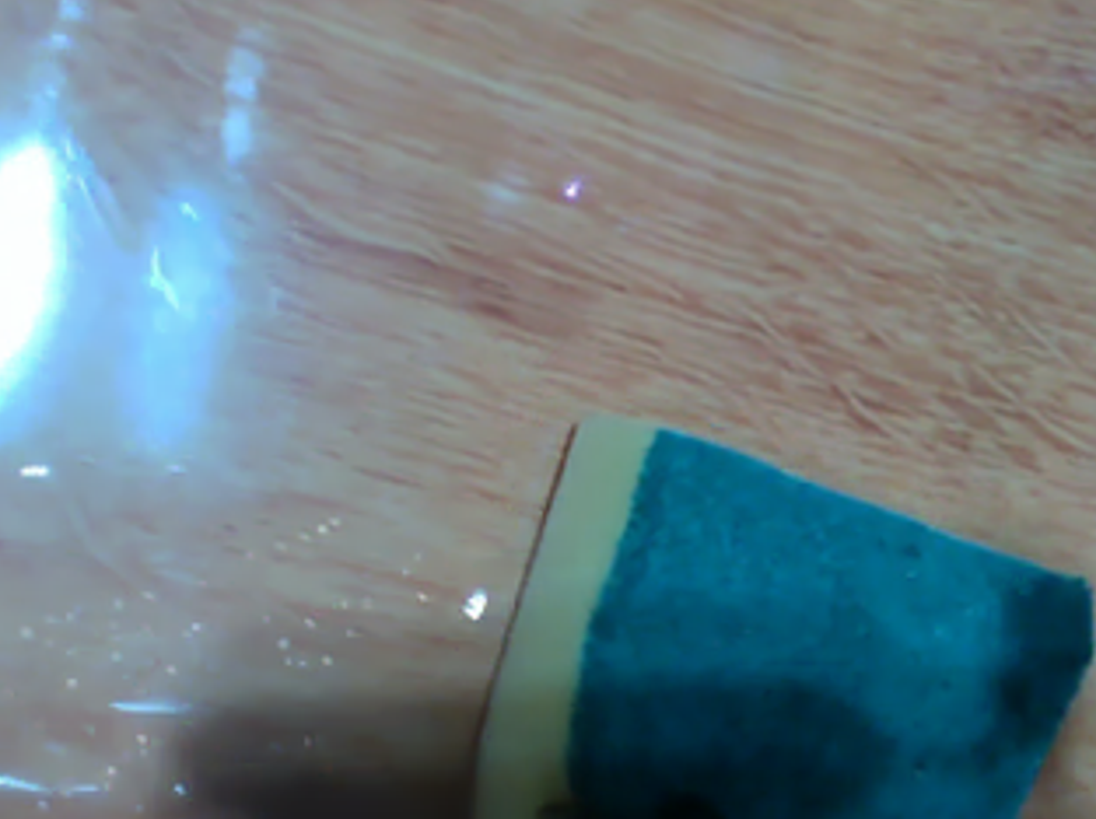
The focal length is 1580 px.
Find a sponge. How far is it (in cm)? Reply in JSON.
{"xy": [793, 663], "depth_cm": 22.4}
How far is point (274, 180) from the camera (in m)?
0.235
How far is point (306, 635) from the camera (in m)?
0.235
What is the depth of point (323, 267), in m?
0.235
